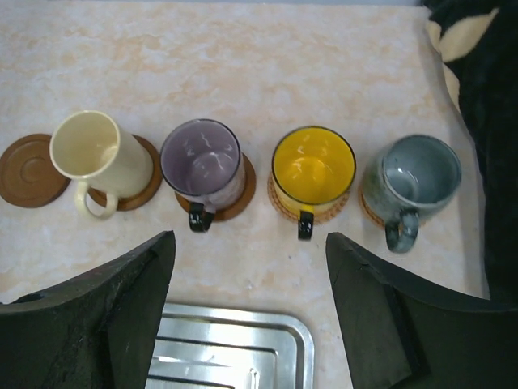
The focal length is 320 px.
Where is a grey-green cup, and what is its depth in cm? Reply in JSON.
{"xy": [410, 180], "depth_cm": 39.3}
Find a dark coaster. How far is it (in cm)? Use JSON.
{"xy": [31, 182], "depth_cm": 44.4}
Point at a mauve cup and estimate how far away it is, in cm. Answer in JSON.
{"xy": [202, 165], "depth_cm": 42.3}
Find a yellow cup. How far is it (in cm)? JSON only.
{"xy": [313, 161], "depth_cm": 41.0}
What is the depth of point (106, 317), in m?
0.08
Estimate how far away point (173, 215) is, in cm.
42.4
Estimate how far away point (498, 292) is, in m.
0.34
